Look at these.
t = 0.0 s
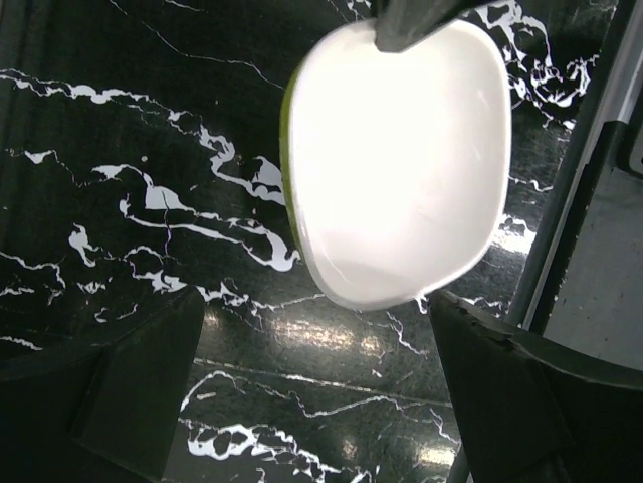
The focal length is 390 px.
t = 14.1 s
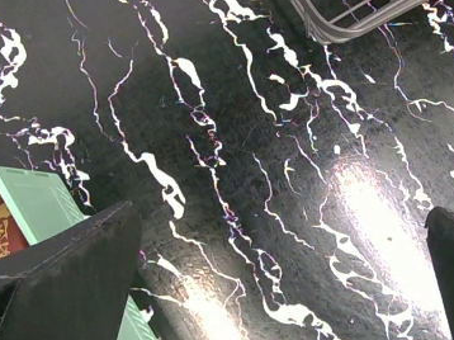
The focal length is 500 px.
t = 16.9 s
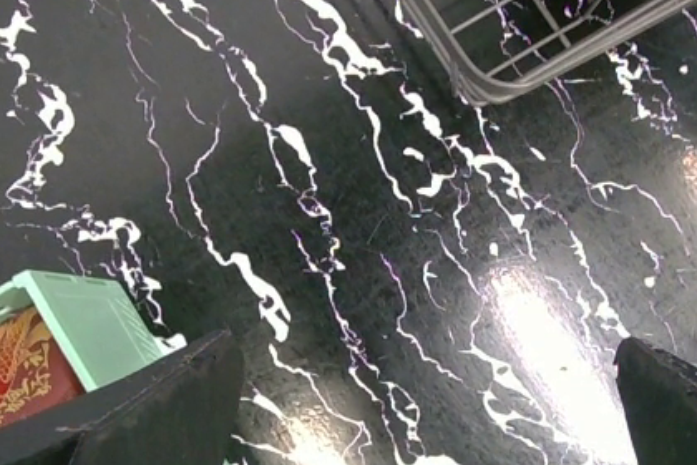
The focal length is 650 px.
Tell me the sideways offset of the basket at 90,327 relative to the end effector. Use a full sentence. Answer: The left/right gap between the gripper fingers and the basket at 90,327 measures 146 mm to the left.
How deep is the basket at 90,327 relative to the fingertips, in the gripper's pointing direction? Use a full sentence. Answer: Measured along the approach axis, the fingertips are short of the basket at 90,327 by 72 mm.
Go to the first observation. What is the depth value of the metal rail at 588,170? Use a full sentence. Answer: From the lens, the metal rail at 588,170 is about 293 mm away.
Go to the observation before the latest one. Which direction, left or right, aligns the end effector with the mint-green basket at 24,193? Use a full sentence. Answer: With the gripper as reference, the mint-green basket at 24,193 sits to the left.
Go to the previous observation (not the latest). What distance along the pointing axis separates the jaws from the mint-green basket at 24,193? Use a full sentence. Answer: The axial distance from the jaws to the mint-green basket at 24,193 is 77 mm.
